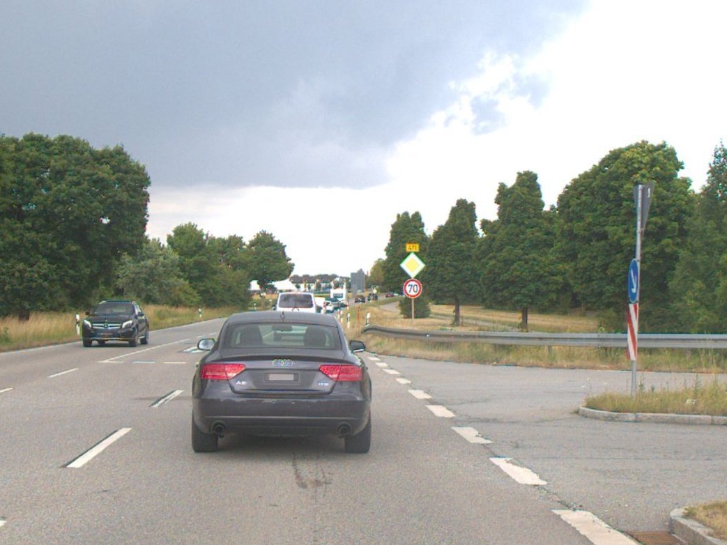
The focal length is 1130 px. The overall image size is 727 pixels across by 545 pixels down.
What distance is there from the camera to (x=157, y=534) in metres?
7.27

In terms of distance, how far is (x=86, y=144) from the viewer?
6218cm

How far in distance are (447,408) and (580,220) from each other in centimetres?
4169

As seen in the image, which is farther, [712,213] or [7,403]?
[712,213]

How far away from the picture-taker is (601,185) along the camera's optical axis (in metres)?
56.5

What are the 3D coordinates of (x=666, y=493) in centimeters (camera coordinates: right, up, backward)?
(247, -172, -928)

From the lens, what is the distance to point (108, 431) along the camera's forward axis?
13.1 m

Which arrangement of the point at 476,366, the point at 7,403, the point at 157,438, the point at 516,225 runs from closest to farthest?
the point at 157,438, the point at 7,403, the point at 476,366, the point at 516,225

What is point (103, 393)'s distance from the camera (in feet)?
60.9

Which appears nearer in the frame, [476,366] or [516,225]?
[476,366]

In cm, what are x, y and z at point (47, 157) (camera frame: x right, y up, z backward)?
(-1710, 593, -6038)

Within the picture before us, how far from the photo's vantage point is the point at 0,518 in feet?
25.7

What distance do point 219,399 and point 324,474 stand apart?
124 centimetres

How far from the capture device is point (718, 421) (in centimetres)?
1475

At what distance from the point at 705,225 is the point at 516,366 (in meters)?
23.4

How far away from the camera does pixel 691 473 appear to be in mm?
10294

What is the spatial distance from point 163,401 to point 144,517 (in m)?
9.37

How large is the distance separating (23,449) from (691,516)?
683 centimetres

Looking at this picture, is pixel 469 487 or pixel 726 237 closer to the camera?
pixel 469 487

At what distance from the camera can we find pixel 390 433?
13.3m

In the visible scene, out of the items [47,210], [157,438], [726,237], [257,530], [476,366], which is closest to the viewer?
[257,530]

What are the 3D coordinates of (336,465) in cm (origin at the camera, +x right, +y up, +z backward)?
(-25, -172, -1050)

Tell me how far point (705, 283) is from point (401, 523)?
4022 centimetres
